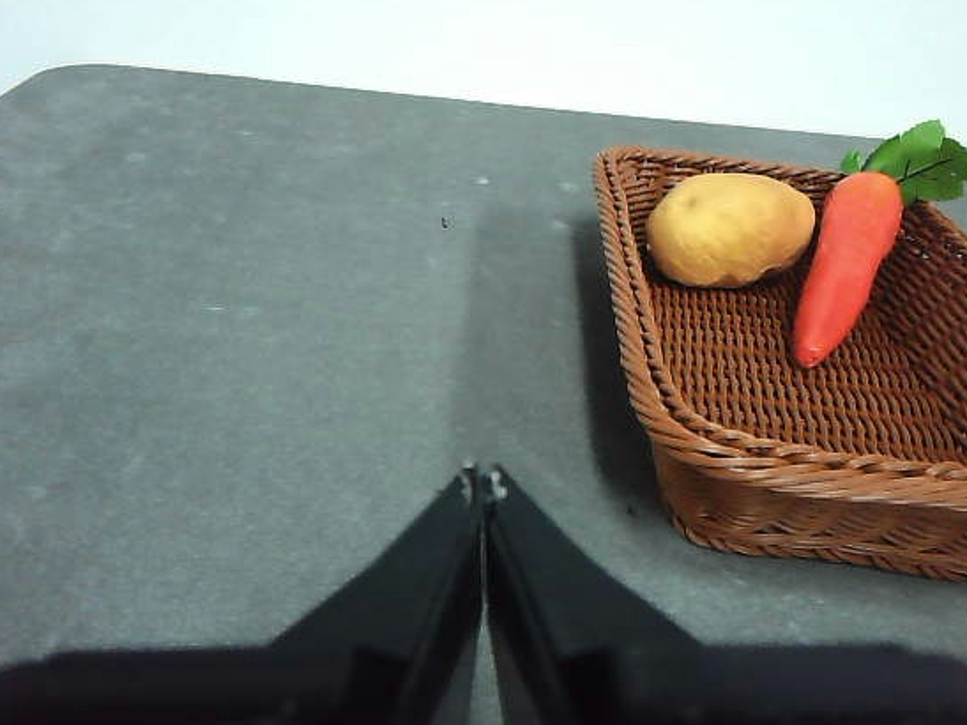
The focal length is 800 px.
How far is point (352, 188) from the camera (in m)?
0.512
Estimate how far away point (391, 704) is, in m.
0.067
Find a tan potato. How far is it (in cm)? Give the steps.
Position in the image: (723, 230)
Edges: (647, 230), (812, 230)
Apparent span = 812 − 647 = 165 px
Real span ≈ 8.6 cm
Depth = focal length × real span / apparent span = 800 × 8.6 / 165 = 41.7 cm
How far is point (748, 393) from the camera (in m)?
0.361
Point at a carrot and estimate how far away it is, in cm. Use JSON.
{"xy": [916, 165], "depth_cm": 43.5}
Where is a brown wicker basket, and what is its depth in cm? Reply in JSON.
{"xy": [939, 407], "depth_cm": 36.9}
